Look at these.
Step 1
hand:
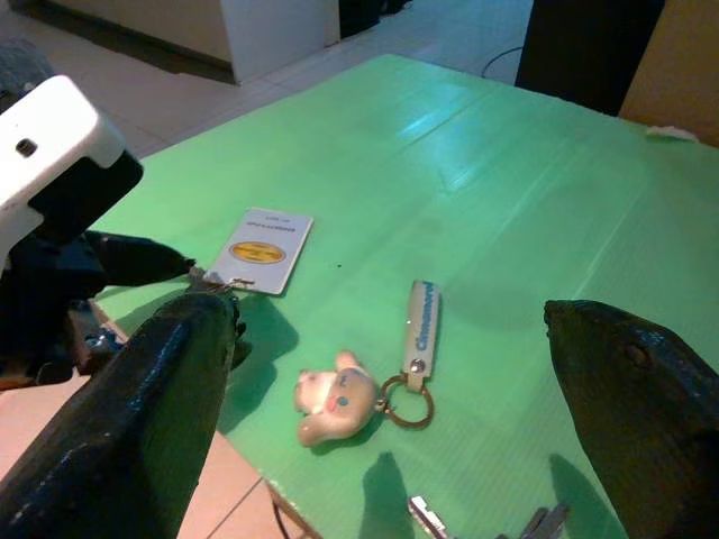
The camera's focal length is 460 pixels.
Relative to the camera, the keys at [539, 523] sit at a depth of 18 cm.
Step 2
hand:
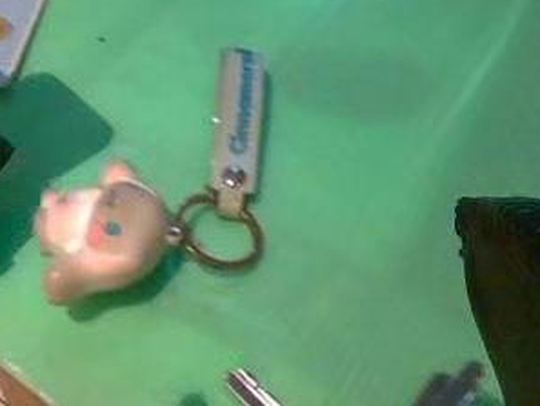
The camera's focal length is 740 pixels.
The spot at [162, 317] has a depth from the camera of 21 cm.
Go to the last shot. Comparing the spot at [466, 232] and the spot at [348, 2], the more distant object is the spot at [348, 2].
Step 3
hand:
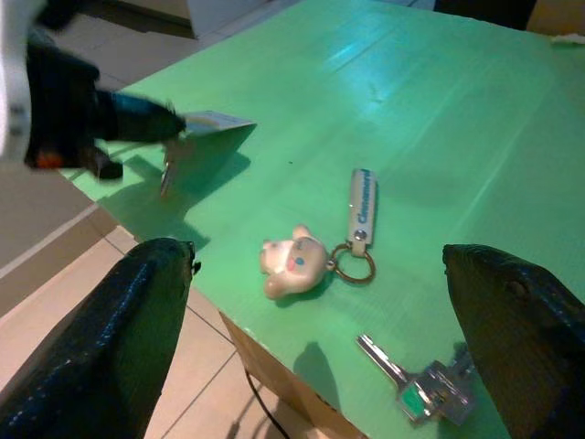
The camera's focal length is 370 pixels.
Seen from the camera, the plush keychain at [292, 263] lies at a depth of 20 cm.
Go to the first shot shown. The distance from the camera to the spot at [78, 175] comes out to 13 cm.
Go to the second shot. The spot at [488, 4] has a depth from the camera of 30 cm.
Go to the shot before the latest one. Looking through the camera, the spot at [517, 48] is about 29 cm away.
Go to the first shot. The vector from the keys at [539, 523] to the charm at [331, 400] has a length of 10 cm.
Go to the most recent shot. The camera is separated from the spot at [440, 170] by 27 cm.
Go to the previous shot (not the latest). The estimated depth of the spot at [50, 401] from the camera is 19 cm.
